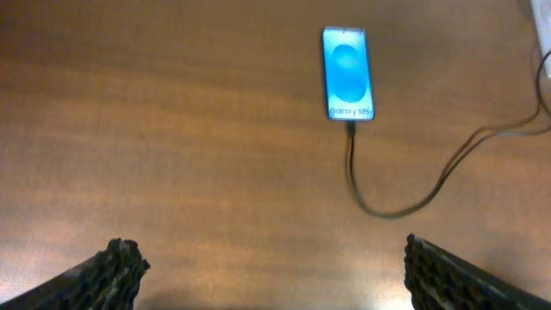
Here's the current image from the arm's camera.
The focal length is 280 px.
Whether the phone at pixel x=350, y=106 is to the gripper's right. Yes
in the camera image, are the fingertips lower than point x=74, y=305 No
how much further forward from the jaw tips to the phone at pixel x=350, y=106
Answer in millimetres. 350
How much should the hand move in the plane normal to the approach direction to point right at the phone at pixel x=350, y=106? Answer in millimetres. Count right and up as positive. 115, -49
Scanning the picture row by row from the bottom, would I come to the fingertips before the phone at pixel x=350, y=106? Yes
